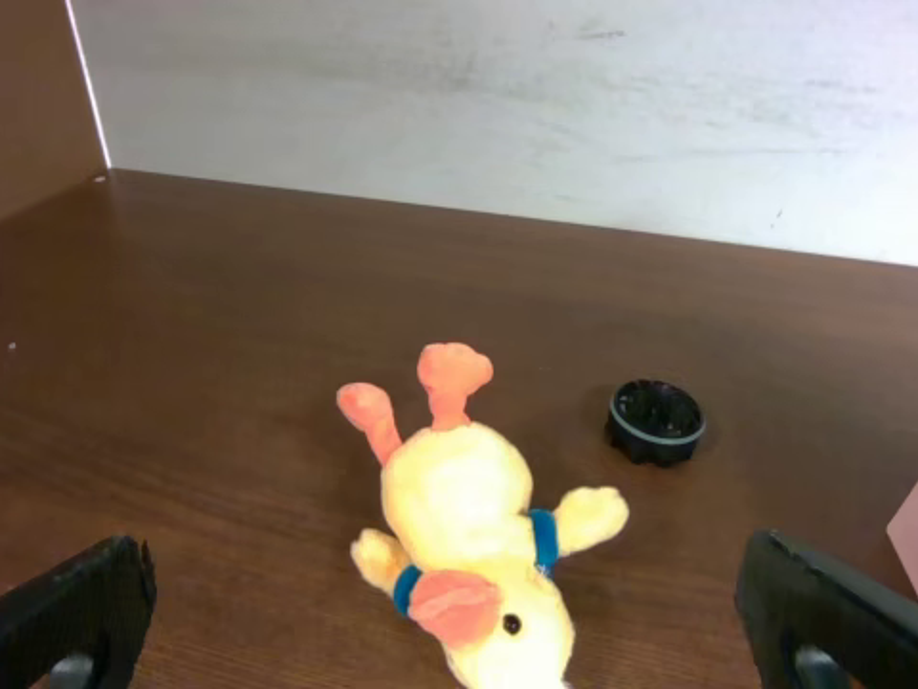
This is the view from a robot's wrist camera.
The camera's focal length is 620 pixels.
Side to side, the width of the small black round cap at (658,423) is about 51 millimeters.
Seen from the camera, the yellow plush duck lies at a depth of 227 millimeters.
